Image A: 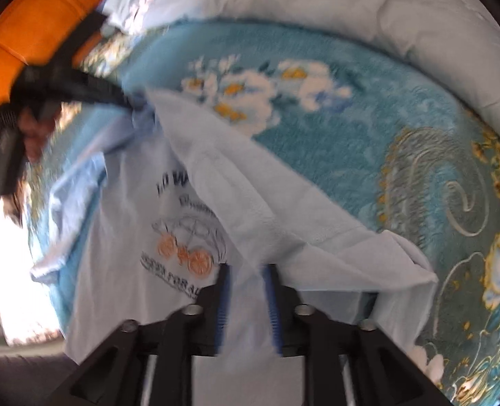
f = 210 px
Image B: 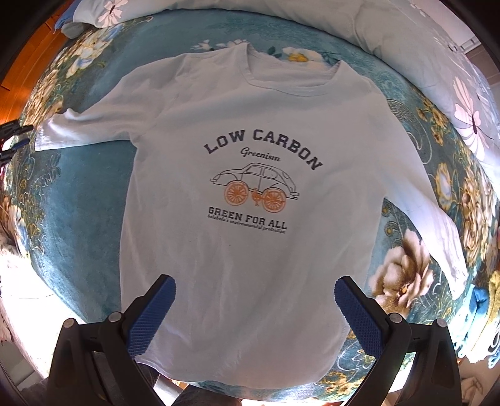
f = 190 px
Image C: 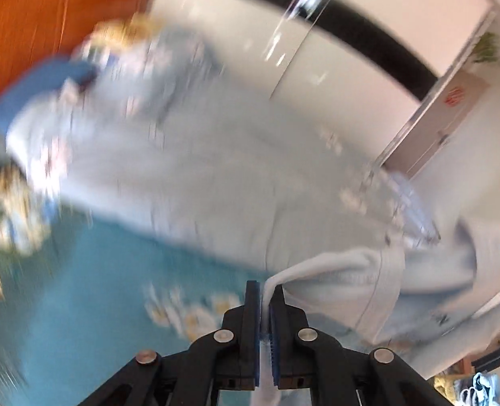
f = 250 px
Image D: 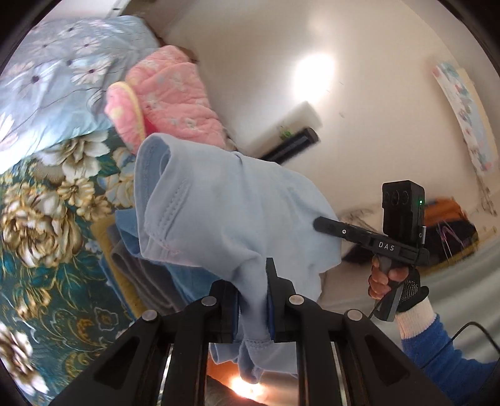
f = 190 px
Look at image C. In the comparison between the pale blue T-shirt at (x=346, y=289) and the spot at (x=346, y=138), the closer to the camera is the pale blue T-shirt at (x=346, y=289).
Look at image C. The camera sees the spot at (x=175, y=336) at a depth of 41.8 centimeters.
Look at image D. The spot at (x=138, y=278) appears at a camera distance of 21.4 centimeters.
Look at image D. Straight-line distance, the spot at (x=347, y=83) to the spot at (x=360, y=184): 84.5 centimeters.
